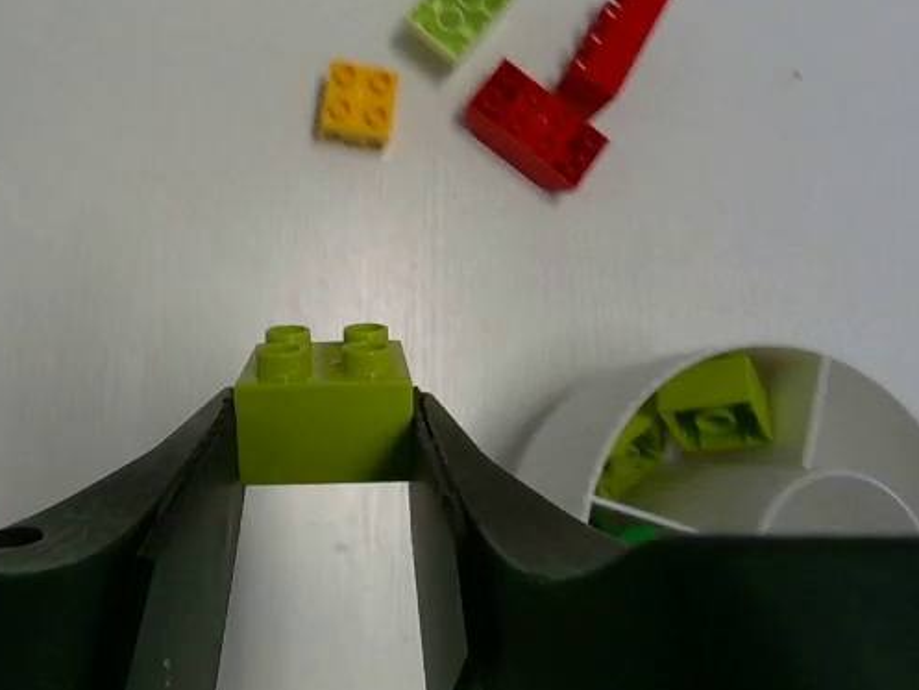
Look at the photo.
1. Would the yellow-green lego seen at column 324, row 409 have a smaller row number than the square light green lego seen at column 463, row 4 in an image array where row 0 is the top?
no
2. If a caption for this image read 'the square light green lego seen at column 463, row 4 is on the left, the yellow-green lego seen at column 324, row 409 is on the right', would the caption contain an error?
yes
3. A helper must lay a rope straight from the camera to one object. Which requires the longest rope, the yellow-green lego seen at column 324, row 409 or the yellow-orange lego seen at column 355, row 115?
the yellow-orange lego
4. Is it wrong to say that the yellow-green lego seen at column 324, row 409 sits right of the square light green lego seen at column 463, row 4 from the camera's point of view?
yes
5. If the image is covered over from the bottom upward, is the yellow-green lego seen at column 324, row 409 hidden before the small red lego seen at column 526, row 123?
yes
